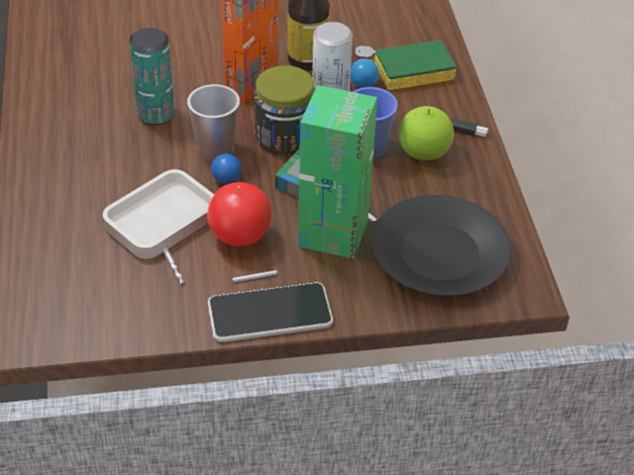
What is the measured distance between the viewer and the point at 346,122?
4.479 ft

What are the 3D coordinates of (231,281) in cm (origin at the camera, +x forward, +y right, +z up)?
(146.8, -10.6, -5.5)

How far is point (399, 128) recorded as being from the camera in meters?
1.616

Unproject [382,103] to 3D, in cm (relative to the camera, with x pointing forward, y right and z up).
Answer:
(162.4, 9.0, 18.4)

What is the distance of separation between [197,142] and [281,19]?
1.127 feet

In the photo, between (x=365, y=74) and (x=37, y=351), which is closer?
(x=37, y=351)

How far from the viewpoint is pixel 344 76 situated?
5.385 feet

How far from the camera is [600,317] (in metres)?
2.618

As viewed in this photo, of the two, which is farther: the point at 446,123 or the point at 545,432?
the point at 446,123

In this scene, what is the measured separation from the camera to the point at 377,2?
1894 millimetres

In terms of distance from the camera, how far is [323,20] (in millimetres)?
1712

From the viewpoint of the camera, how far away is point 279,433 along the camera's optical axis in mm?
1096

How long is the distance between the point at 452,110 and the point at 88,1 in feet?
2.009

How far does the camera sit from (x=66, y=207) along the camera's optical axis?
1.553 m

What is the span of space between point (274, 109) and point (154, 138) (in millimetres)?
189

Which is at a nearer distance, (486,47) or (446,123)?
(446,123)

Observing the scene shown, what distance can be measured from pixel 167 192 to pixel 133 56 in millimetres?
192
